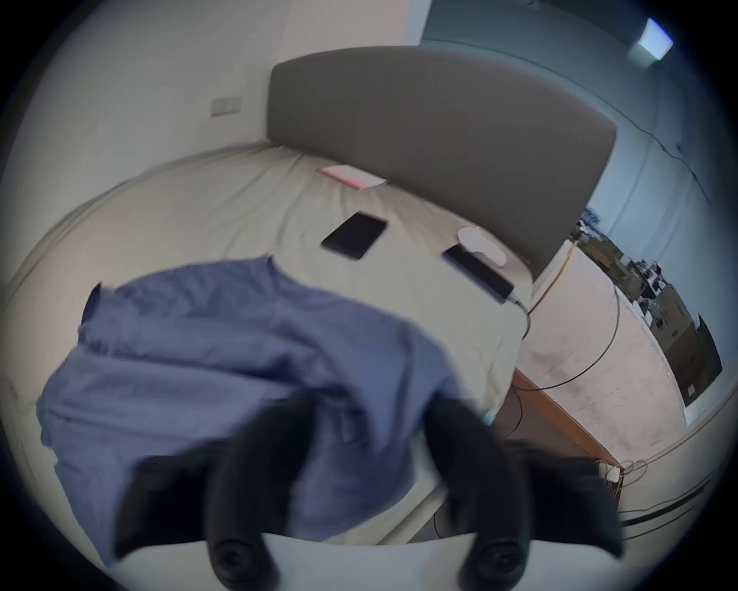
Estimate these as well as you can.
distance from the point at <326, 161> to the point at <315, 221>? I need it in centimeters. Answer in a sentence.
The vector from the point at <326, 161> to the point at <315, 221> has a length of 40.6 cm.
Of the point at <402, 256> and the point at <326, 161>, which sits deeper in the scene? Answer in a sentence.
When the point at <402, 256> and the point at <326, 161> are compared by camera distance, the farther is the point at <326, 161>.
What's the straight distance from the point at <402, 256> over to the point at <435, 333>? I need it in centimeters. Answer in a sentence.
The distance from the point at <402, 256> to the point at <435, 333> is 14.6 cm.
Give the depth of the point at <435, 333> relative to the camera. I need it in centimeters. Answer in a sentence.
From the lens, the point at <435, 333> is about 26.4 cm away.
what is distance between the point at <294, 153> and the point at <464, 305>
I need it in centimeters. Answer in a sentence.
The point at <294, 153> and the point at <464, 305> sit about 75.9 cm from each other.
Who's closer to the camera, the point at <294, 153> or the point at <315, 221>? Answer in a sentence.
Comparing the point at <294, 153> with the point at <315, 221>, the nearer to the camera is the point at <315, 221>.
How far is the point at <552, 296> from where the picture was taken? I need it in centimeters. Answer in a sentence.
The photo places the point at <552, 296> at a depth of 62.4 cm.
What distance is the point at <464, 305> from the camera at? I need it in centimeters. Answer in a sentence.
The point at <464, 305> sits 31.1 cm from the camera.
